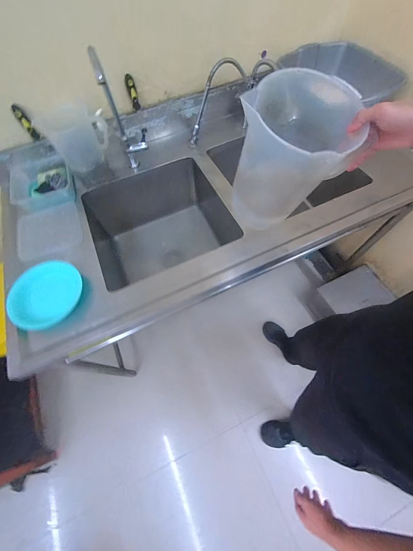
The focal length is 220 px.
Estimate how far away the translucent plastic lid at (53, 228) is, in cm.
74.7
